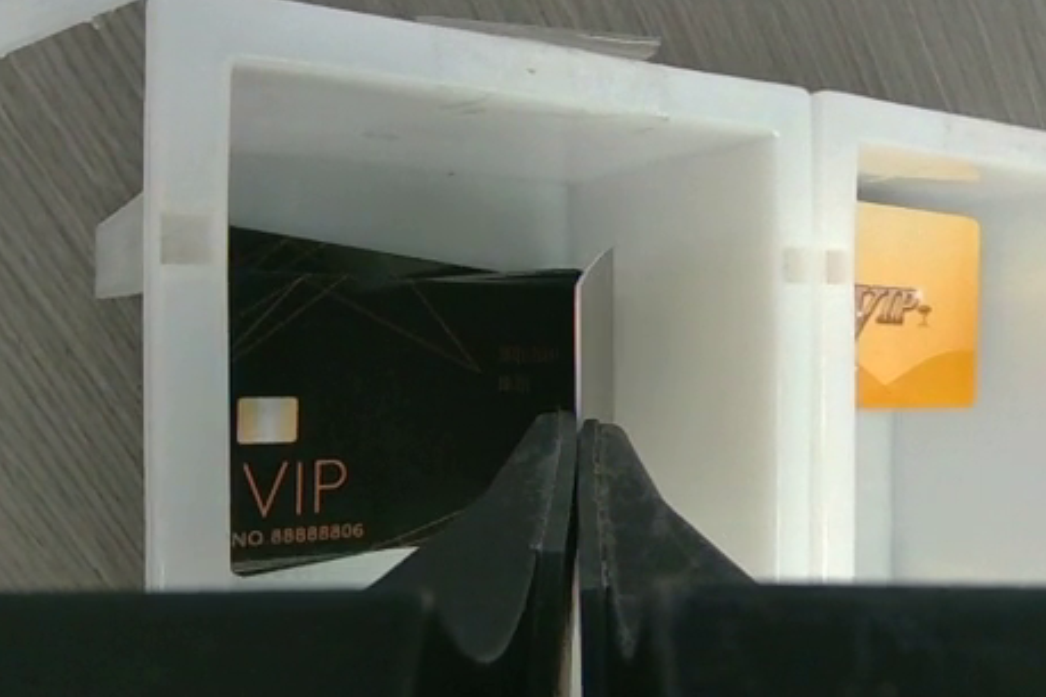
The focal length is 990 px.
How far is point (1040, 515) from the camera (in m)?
0.27
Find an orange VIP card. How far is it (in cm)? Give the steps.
Location: (914, 292)
Opposite edges: (917, 210), (917, 406)
Apparent span = 406 − 210 = 196 px
Physical span ≈ 5.3 cm
Depth = focal length × physical span ÷ apparent span = 990 × 5.3 ÷ 196 = 26.8 cm
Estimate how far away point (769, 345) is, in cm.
19.1
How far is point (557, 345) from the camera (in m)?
0.21
